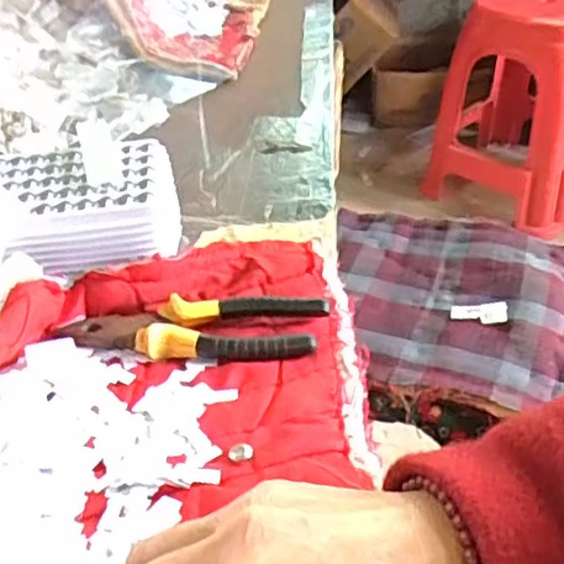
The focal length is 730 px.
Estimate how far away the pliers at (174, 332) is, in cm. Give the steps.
Opposite edges: (53, 330), (315, 338)
Real size across the line of sight ≈ 14.6 cm
Apparent size = √((315 − 53)² + (338 − 330)²) = 262 px
Distance = focal length × real size / apparent size = 730 × 14.6 / 262 = 40.7 cm
